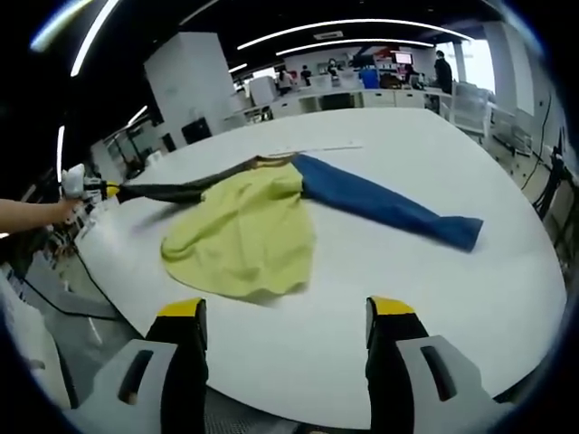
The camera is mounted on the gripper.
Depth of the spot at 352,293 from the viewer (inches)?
About 7.6 inches from the camera.
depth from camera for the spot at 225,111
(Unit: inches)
108.7 inches, roughly.
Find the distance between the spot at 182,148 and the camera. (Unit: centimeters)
I'd say 133.2 centimeters.
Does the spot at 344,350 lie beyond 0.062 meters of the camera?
yes
